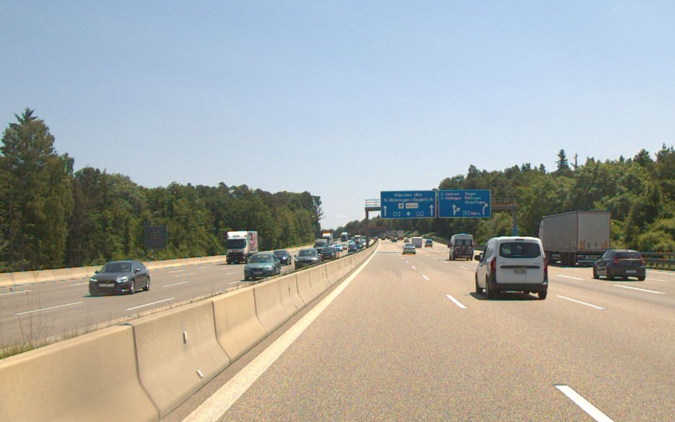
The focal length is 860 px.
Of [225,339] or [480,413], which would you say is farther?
[225,339]

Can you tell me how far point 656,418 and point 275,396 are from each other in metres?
3.75

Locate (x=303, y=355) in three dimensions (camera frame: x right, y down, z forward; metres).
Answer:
(-0.47, 1.93, 12.05)

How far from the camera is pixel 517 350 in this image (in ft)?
41.2

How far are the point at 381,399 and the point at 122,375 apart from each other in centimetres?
269

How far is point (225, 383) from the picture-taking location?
958cm

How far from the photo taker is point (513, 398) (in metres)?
8.58

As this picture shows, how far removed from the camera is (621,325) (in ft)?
53.5

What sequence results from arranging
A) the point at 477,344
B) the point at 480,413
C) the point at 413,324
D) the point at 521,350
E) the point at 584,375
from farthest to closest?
the point at 413,324, the point at 477,344, the point at 521,350, the point at 584,375, the point at 480,413

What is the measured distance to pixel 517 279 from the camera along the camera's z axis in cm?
2373

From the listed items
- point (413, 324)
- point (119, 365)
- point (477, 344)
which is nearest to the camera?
point (119, 365)

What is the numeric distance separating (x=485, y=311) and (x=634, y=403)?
459 inches

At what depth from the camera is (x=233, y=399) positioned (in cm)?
865

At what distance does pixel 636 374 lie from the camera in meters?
10.1

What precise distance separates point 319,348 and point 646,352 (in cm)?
482

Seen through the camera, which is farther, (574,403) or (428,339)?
(428,339)

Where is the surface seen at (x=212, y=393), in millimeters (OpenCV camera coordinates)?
(-1287, 1805, 8965)

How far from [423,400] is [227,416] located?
202 centimetres

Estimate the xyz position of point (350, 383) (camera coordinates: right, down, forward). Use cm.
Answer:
(14, 185, 957)

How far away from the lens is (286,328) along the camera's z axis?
16.1 meters

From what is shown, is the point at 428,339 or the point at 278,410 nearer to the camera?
the point at 278,410

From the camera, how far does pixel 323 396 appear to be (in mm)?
8809

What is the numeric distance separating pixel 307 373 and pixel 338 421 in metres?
2.98
